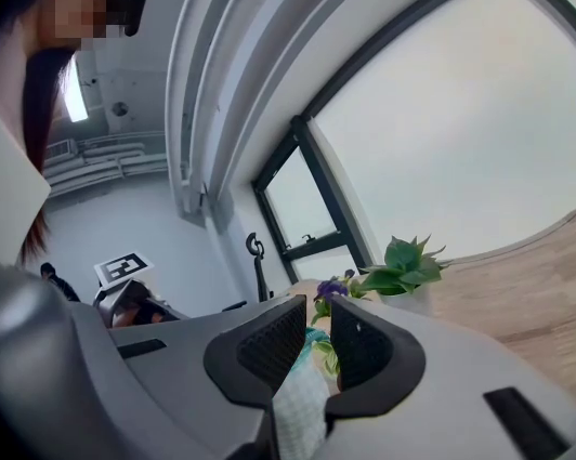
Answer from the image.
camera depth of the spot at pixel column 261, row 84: 82 cm
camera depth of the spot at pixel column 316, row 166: 98 cm
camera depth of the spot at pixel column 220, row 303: 212 cm
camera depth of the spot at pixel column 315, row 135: 98 cm
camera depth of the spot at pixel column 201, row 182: 170 cm
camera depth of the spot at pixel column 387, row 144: 67 cm
